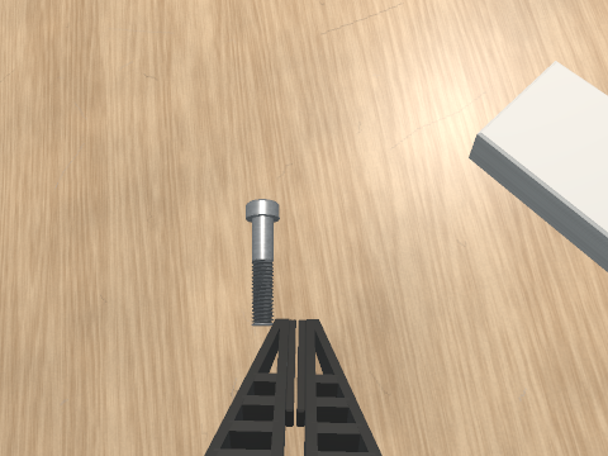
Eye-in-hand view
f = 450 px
> Can you tell how far the bolt at x=262, y=257 is from the camera? Reply in plain English.
Relative to the camera, the bolt at x=262, y=257 sits at a depth of 15.8 centimetres.
> Are the camera and pixel x=27, y=0 separated by more than 10 centimetres?
yes
> Can you tell how far the block at x=606, y=188 is from the camera? Reply in plain English.
The block at x=606, y=188 is at a depth of 13.2 centimetres.
> Find the depth of pixel x=332, y=90. Reply in plain English.
Seen from the camera, pixel x=332, y=90 lies at a depth of 18.1 centimetres.
> Distance of the bolt at x=262, y=257 relative to the block at x=606, y=188? Reply in plain English.
A string stretched from the block at x=606, y=188 to the bolt at x=262, y=257 would measure 10.7 centimetres.
> How far into the scene is pixel x=305, y=91, counting from the camera? Reply in plain English.
Along the camera's viewing axis, pixel x=305, y=91 is 18.4 centimetres out.
